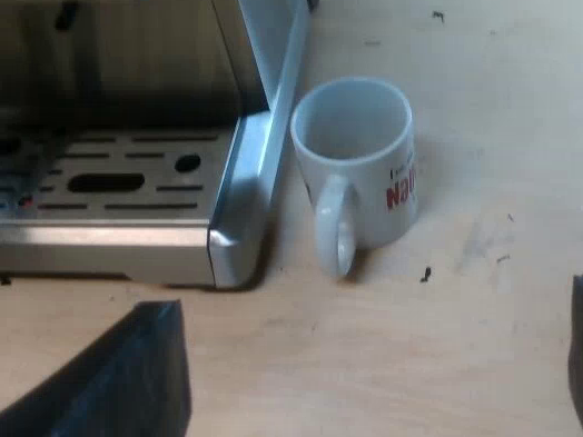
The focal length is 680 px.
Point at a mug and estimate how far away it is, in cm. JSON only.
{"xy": [357, 169], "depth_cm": 43.4}
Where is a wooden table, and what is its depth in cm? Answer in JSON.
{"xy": [509, 115], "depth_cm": 57.9}
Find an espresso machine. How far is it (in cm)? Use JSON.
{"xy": [258, 137], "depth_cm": 51.3}
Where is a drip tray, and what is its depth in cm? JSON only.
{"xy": [120, 181], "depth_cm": 49.4}
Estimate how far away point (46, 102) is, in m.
0.543
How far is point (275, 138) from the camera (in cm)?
53.0
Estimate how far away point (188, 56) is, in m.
0.495
